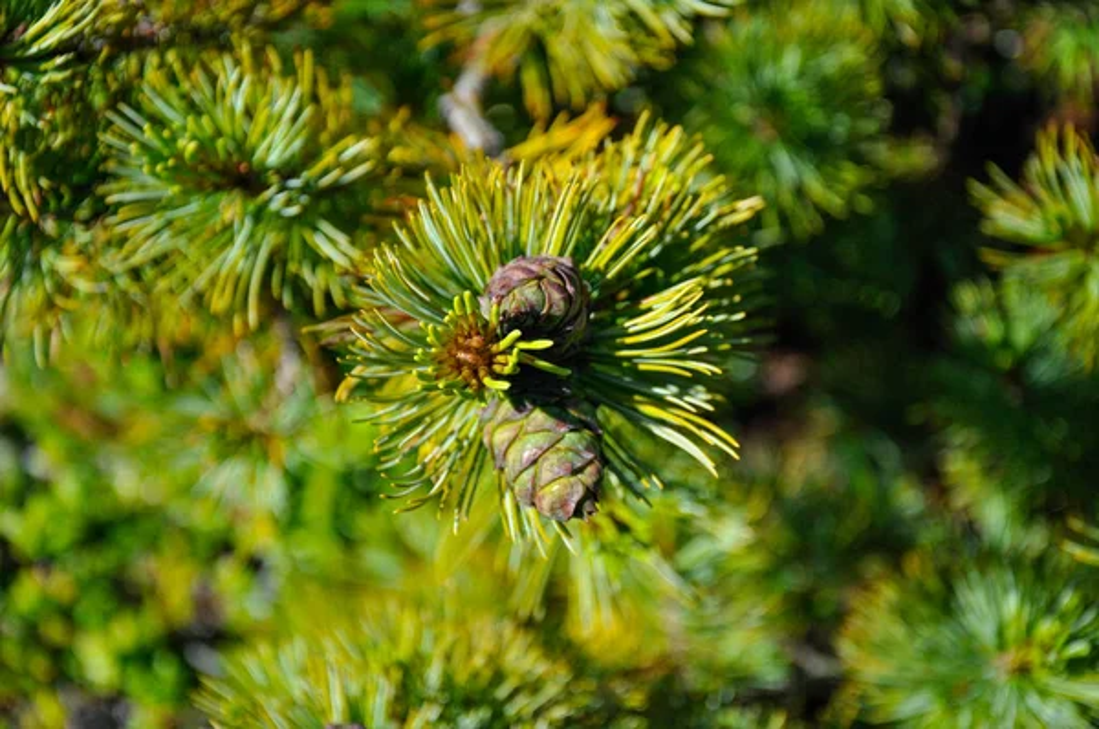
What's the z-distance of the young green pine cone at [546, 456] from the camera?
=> 0.341 m.
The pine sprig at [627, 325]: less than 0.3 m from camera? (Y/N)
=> N.
